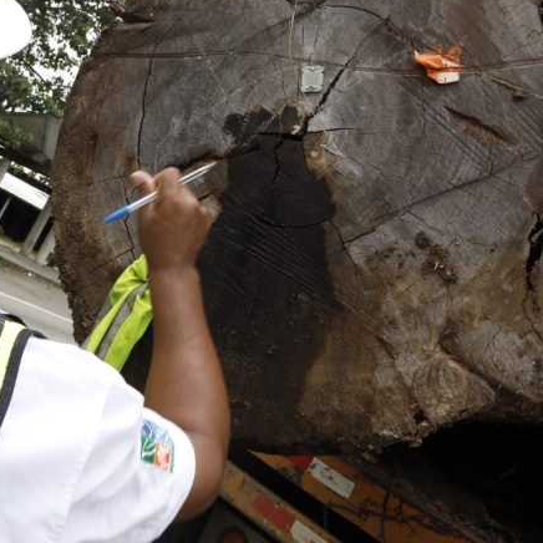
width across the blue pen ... 1.0 centimetres
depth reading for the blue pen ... 110.5 centimetres
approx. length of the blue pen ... 13.0 centimetres
